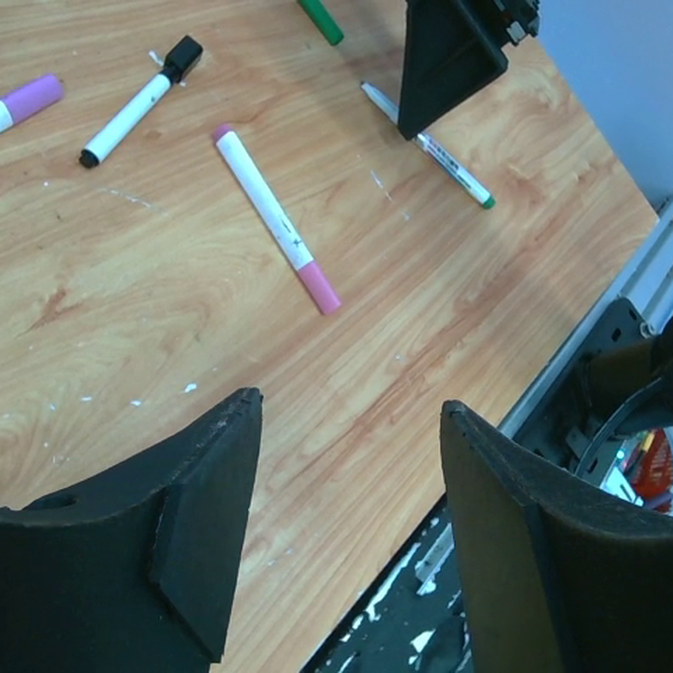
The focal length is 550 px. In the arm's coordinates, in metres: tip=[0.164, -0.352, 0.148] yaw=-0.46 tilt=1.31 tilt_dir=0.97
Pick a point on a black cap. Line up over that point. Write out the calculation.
Black cap: at (185, 52)
Spot straight below the gripper: (213, 475)
Offset right in the picture ≈ -0.052 m
Offset up in the picture ≈ 0.226 m
Picture right, in the arm's axes = (cos(yaw), sin(yaw)) = (cos(-0.46), sin(-0.46)) = (0.896, -0.444)
Picture up, in the arm's axes = (-sin(yaw), cos(yaw)) = (0.444, 0.896)
Move = offset right × picture right + offset up × picture up = -0.052 × (0.896, -0.444) + 0.226 × (0.444, 0.896) = (0.054, 0.226) m
New position = tip + move = (0.164, -0.352) + (0.054, 0.226) = (0.218, -0.126) m
Length of the move = √(0.054² + 0.226²) = 0.232 m
Lined up before moving (within 0.02 m)? 0.232 ≥ 0.02, so no
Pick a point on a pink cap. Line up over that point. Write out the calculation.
Pink cap: at (42, 91)
Spot straight below the gripper: (213, 475)
Offset right in the picture ≈ -0.112 m
Offset up in the picture ≈ 0.169 m
Picture right, in the arm's axes = (cos(yaw), sin(yaw)) = (cos(-0.46), sin(-0.46)) = (0.896, -0.444)
Picture up, in the arm's axes = (-sin(yaw), cos(yaw)) = (0.444, 0.896)
Move = offset right × picture right + offset up × picture up = -0.112 × (0.896, -0.444) + 0.169 × (0.444, 0.896) = (-0.025, 0.201) m
New position = tip + move = (0.164, -0.352) + (-0.025, 0.201) = (0.139, -0.151) m
Length of the move = √((-0.025)² + 0.201²) = 0.203 m
Lined up before moving (within 0.02 m)? 0.203 ≥ 0.02, so no
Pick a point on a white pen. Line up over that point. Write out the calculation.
White pen: at (432, 147)
Spot straight below the gripper: (213, 475)
Offset right in the picture ≈ 0.124 m
Offset up in the picture ≈ 0.242 m
Picture right, in the arm's axes = (cos(yaw), sin(yaw)) = (cos(-0.46), sin(-0.46)) = (0.896, -0.444)
Picture up, in the arm's axes = (-sin(yaw), cos(yaw)) = (0.444, 0.896)
Move = offset right × picture right + offset up × picture up = 0.124 × (0.896, -0.444) + 0.242 × (0.444, 0.896) = (0.219, 0.162) m
New position = tip + move = (0.164, -0.352) + (0.219, 0.162) = (0.383, -0.190) m
Length of the move = √(0.219² + 0.162²) = 0.272 m
Lined up before moving (within 0.02 m)? 0.272 ≥ 0.02, so no
